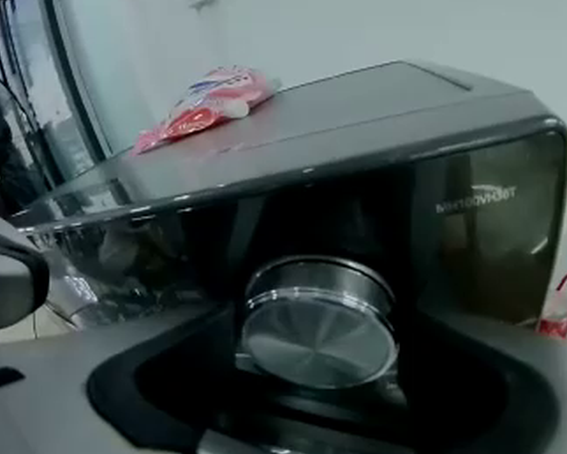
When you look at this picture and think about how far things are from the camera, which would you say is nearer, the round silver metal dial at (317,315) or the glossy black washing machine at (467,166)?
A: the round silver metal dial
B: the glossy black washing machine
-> B
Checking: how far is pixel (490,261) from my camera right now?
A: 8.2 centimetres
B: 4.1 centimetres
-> A
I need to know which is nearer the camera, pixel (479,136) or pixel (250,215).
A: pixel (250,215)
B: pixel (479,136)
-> B
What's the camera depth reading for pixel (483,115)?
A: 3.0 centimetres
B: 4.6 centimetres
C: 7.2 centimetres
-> C
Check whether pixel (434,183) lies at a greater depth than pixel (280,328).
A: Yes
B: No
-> B
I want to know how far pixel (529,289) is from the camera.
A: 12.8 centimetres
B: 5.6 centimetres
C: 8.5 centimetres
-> C
